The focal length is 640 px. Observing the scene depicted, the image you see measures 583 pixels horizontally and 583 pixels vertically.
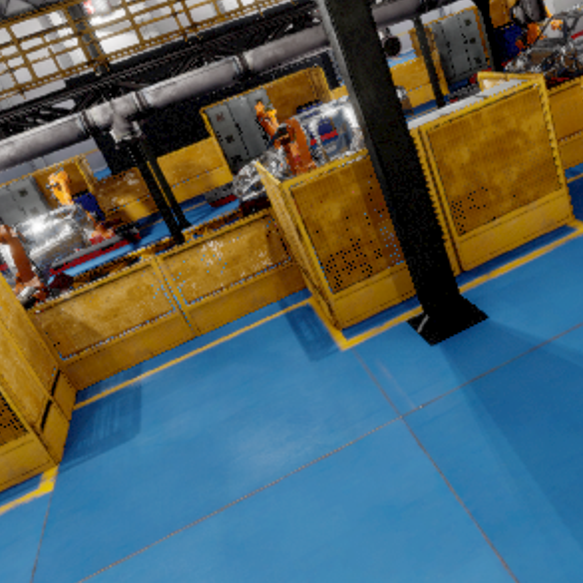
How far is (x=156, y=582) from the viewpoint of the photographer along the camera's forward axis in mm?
6144

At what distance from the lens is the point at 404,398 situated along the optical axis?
6995mm

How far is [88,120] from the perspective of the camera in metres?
12.2

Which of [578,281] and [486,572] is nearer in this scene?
[486,572]

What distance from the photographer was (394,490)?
5.84 metres

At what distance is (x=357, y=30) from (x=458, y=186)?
3.00 meters

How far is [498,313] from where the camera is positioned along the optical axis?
25.4 feet

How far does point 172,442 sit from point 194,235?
913cm

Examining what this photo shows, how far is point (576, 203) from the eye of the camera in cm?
966

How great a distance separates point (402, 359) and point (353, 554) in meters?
2.83

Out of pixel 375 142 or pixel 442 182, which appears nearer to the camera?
pixel 375 142

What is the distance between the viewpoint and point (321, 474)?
21.2 feet

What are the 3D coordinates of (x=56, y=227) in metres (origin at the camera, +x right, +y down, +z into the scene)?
(-5.36, -1.54, 16.10)

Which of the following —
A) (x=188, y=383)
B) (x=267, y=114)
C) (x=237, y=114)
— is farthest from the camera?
(x=237, y=114)

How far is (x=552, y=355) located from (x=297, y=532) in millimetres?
3199

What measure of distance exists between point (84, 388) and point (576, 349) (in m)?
7.56

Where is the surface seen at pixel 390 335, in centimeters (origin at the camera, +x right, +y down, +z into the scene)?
(137, 57, 835)

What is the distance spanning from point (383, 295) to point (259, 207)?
23.0ft

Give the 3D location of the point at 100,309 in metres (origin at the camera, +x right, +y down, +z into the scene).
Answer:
(-2.82, 0.26, 10.40)

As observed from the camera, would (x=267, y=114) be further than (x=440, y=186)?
Yes

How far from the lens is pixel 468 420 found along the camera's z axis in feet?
20.4

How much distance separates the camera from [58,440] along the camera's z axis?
9.19m

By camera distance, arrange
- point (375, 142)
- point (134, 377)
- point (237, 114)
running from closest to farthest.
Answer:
point (375, 142), point (134, 377), point (237, 114)
